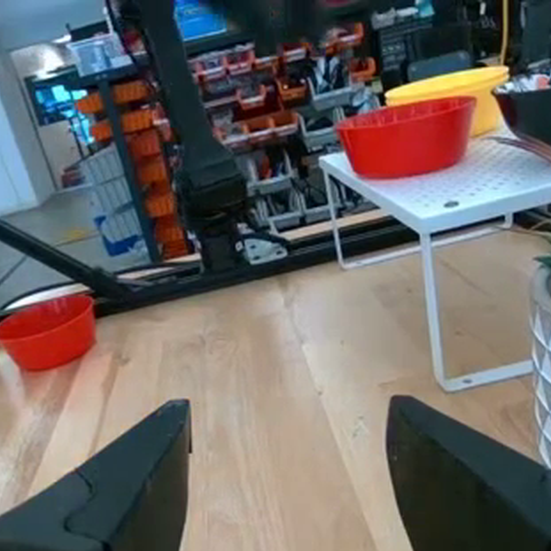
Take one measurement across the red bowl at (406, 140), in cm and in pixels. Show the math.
Real size ~ 10.1 cm
Opposite edges: (346, 151), (470, 128)
Size in the image = sqrt((470 - 346)**2 + (151 - 128)**2) = 126 px
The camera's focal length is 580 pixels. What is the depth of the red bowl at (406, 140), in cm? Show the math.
Distance = focal length * real size / size in the image = 580 * 10.1 / 126 = 46.5 cm
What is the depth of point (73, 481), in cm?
7.2
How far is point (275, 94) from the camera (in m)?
2.100
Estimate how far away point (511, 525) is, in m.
0.066
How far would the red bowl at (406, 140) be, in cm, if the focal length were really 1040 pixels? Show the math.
Distance = focal length * real size / size in the image = 1040 * 10.1 / 126 = 83.4 cm
